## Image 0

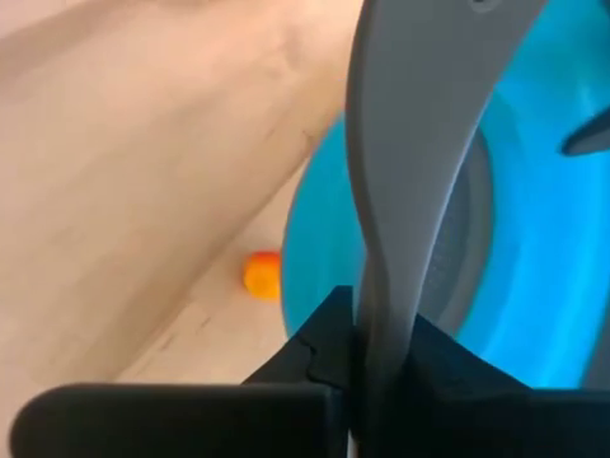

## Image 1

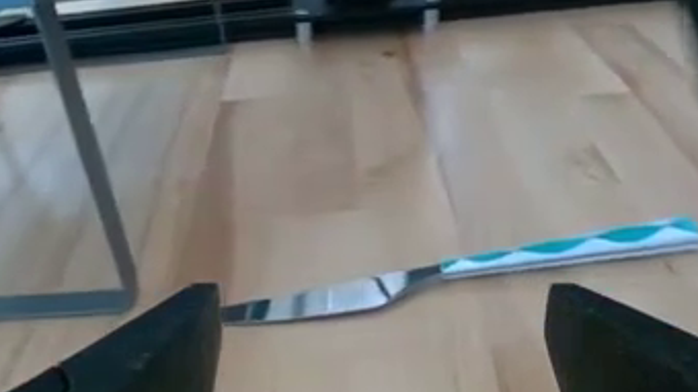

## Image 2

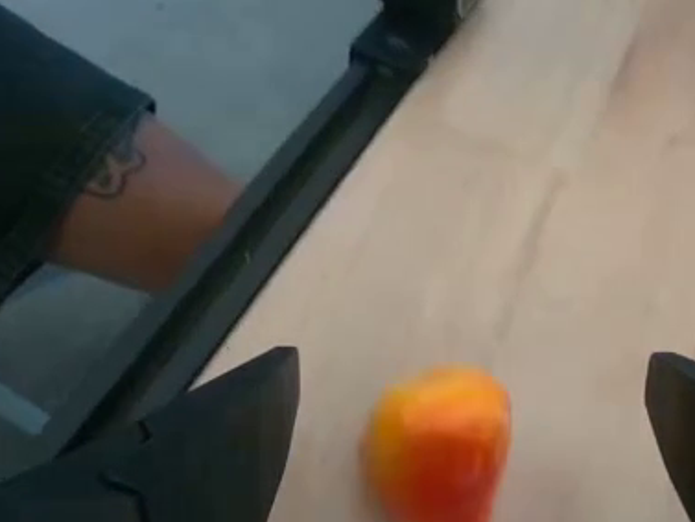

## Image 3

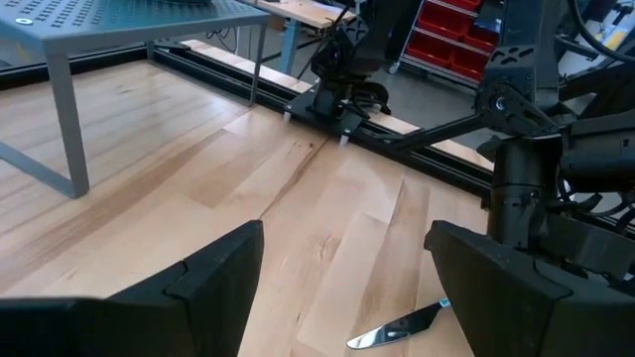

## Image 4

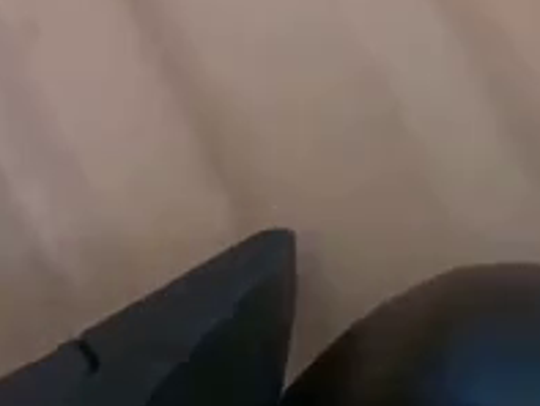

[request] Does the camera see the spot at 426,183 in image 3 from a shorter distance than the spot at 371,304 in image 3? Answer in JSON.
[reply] {"value": false}
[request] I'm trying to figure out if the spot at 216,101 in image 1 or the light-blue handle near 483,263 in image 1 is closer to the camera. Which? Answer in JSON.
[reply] {"value": "light-blue handle near 483,263 in image 1"}
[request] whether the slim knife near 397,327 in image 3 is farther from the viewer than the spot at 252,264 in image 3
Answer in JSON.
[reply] {"value": true}
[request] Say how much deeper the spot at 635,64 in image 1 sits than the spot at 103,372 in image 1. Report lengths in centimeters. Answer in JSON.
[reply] {"value_cm": 40.4}
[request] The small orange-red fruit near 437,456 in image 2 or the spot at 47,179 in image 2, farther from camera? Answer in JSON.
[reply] {"value": "spot at 47,179 in image 2"}
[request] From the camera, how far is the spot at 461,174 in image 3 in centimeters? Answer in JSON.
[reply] {"value_cm": 52.5}
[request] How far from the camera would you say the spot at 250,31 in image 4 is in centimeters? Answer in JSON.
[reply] {"value_cm": 11.1}
